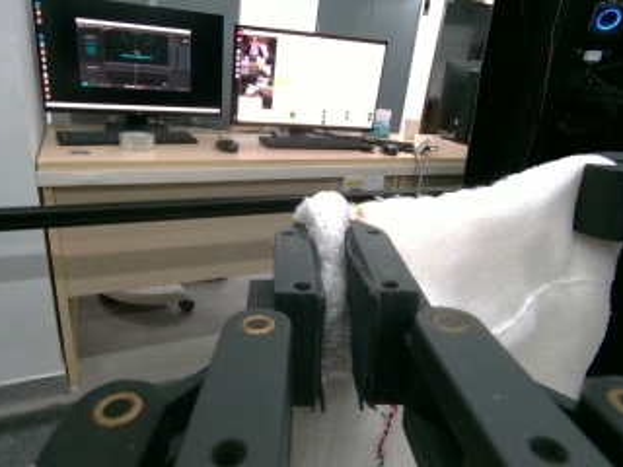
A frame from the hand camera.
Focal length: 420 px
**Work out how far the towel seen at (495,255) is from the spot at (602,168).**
4.3 centimetres

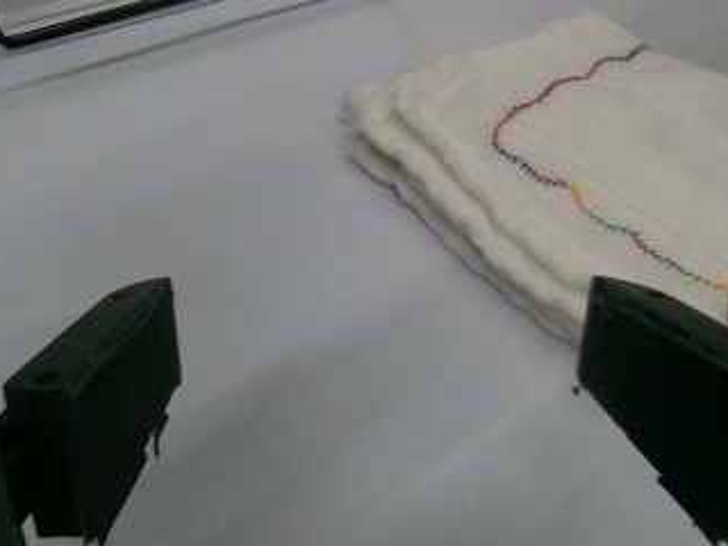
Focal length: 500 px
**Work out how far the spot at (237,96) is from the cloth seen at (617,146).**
14.2 centimetres

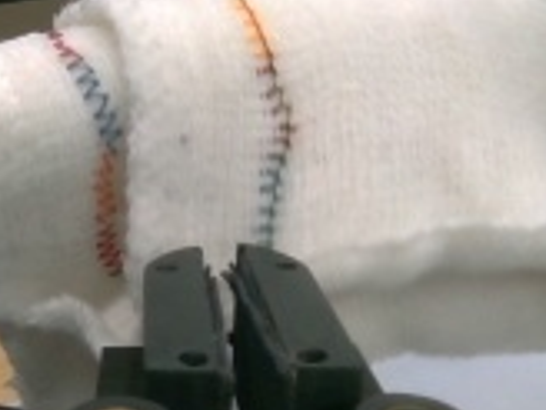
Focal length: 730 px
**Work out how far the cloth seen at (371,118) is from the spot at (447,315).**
4.2 centimetres

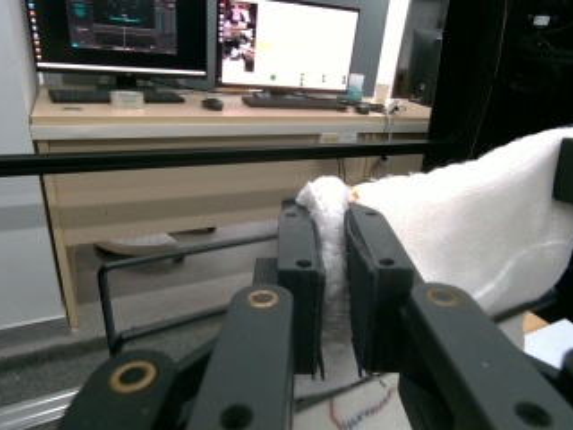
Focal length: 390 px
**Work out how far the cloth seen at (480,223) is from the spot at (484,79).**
139.4 centimetres

